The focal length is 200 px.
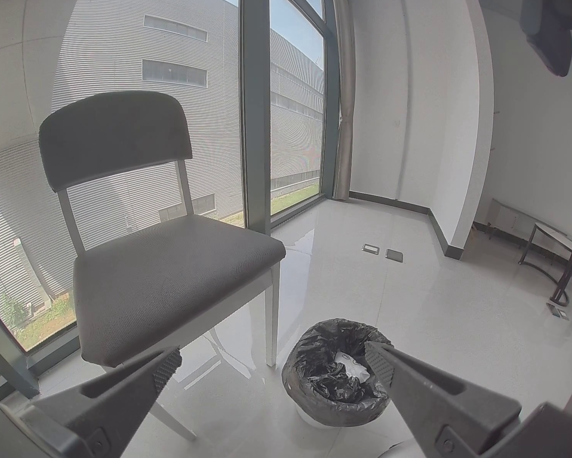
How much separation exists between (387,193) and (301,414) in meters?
2.700

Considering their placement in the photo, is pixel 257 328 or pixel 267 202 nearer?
pixel 257 328

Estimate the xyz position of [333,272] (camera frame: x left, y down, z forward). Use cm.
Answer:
(-26.4, 23.8, 107.0)

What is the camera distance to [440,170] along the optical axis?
2.050 meters

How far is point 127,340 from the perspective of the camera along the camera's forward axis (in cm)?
15.7

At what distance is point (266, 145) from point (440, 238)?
5.449 ft

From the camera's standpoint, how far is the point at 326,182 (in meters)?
2.564

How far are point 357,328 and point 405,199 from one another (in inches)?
99.85

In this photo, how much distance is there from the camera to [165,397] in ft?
1.278

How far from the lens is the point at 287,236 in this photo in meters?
1.467

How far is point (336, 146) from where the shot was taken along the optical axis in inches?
92.71

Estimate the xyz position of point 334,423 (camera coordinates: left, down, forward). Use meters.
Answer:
(-0.106, 0.369, 0.273)

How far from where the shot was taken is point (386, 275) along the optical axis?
105.9cm

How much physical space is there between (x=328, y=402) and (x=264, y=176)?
114.1 centimetres

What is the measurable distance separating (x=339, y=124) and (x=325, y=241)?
162.9 centimetres

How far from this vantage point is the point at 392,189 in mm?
2500

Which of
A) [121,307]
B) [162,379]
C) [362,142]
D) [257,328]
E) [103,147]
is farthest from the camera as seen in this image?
[362,142]

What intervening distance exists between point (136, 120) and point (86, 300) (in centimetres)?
43.8

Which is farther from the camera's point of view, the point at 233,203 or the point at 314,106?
the point at 314,106

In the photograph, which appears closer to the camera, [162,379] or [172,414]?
[162,379]

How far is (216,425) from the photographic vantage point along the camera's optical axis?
1.147 ft

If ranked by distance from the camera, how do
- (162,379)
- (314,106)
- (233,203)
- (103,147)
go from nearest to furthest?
(162,379), (103,147), (233,203), (314,106)

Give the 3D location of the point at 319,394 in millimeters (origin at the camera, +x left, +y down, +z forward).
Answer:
(-67, 295, 284)
